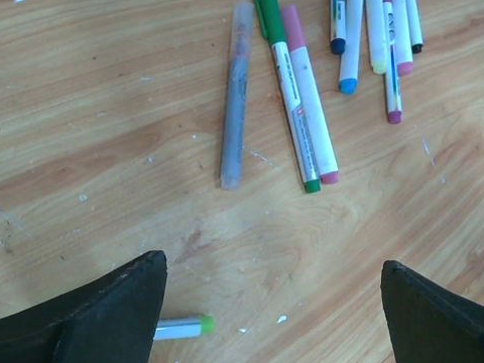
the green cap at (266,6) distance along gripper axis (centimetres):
18.6
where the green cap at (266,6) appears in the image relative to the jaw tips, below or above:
above
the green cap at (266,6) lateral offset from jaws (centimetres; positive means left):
+0.9
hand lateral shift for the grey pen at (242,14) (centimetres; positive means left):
+2.3
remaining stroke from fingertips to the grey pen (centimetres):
17.0
